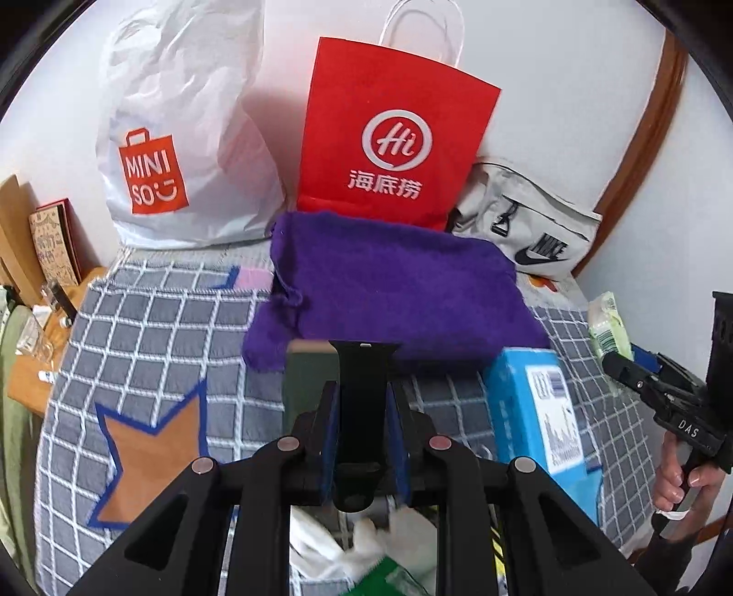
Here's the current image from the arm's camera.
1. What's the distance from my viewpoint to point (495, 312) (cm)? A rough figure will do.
Its depth is about 36 centimetres.
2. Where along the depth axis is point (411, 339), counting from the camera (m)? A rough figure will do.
Somewhere near 0.31 metres.
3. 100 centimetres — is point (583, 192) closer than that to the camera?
Yes
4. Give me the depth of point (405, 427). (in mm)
Close to 86 millimetres.
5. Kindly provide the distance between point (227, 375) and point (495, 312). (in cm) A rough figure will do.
Around 34 centimetres.
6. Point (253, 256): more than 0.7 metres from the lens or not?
No
